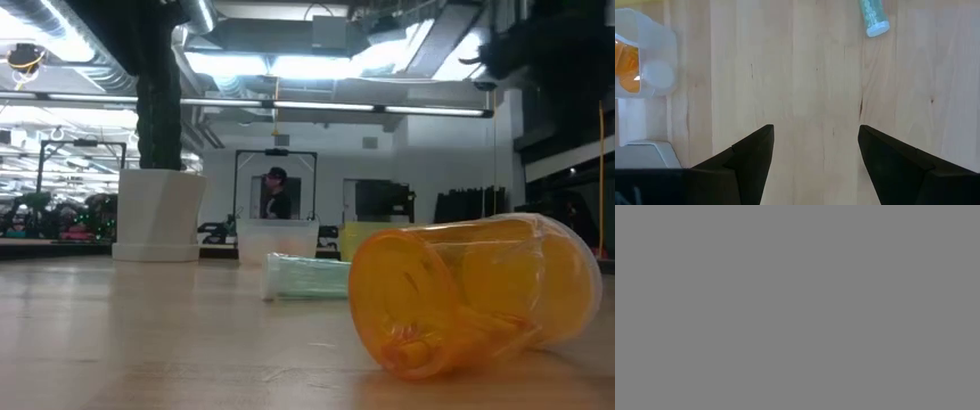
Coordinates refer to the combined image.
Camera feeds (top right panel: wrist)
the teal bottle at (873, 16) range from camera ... 232 millimeters.
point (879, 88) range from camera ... 249 millimeters.
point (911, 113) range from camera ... 241 millimeters.
